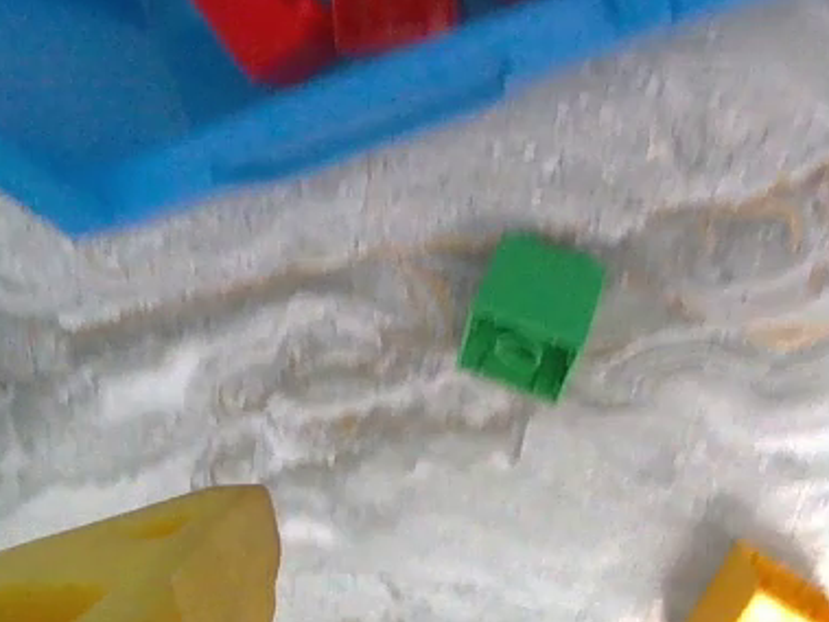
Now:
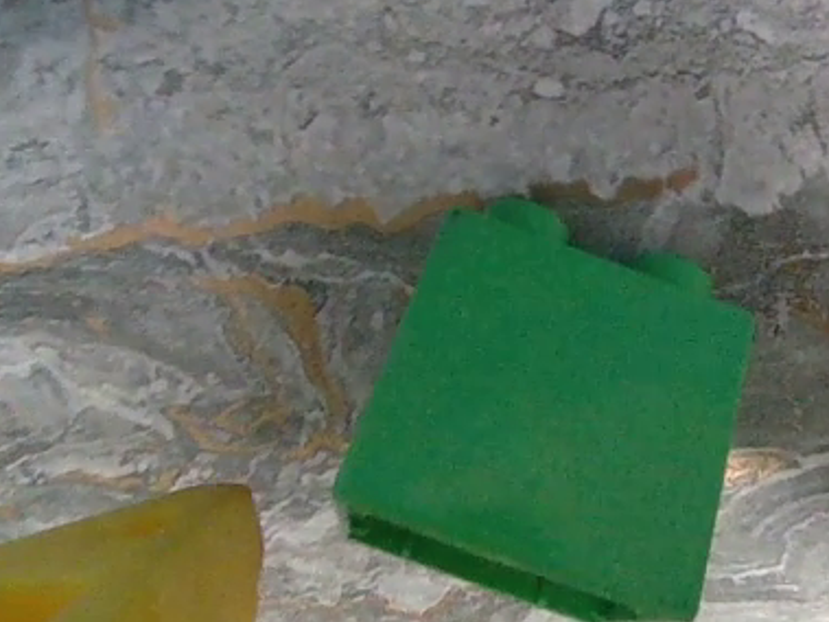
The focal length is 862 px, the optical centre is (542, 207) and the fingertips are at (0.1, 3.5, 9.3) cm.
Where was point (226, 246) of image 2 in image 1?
[411, 258]
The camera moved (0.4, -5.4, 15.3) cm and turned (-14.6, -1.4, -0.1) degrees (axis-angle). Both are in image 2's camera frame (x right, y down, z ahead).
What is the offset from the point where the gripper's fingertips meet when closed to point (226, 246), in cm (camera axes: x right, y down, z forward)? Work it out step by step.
Match in image 1: (411, 258)
Lens distortion: small
Without the rotation = (411, 258) rotated by (14.6, 1.4, 0.1) degrees = (431, 36)
Parallax in y = 36 − 246 = -210 px
Pixels from centre = 36 − 207 = -171 px
Depth = (focal length × move down − pixels from centre × move ahead) ÷ parallax = (862 × (-5.4) − (-171) × 15.3) ÷ (-210) = (-4654.8 − (-2616.3)) ÷ (-210) = -2038.5 ÷ (-210) = 9.7 cm
Right of the camera = (x − centre x) × depth ÷ focal length = (226 − 542) × 9.7 ÷ 862 = -3.6 cm
Down from the camera = (y − centre y) × depth ÷ focal length = (246 − 207) × 9.7 ÷ 862 = 0.4 cm
From the fingertips = (right, down, depth) − fingertips = (-3.6, 0.4, 9.7) − (0.1, 3.5, 9.3) = (-3.7, -3.1, 0.4) cm
Between the fingers? no
